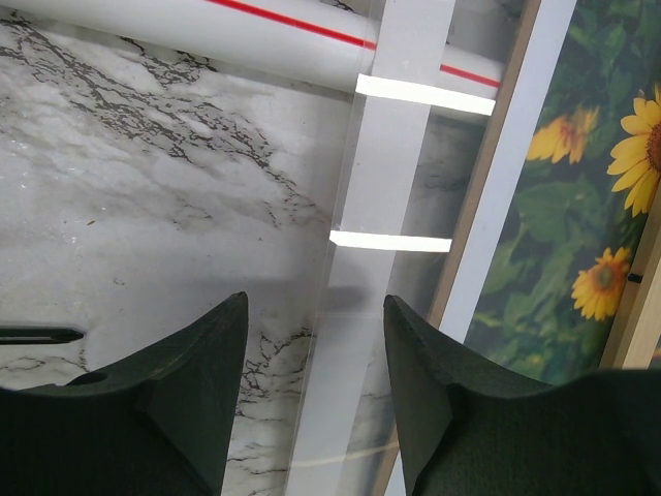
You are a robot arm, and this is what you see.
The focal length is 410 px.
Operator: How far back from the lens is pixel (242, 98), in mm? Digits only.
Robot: 147
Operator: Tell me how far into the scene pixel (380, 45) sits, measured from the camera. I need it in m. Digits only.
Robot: 0.135
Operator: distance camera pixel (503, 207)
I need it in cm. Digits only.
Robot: 16.8
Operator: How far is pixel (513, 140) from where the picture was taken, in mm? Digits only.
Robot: 160
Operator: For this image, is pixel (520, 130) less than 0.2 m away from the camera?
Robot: Yep
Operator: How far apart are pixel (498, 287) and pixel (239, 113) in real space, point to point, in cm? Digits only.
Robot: 13.1
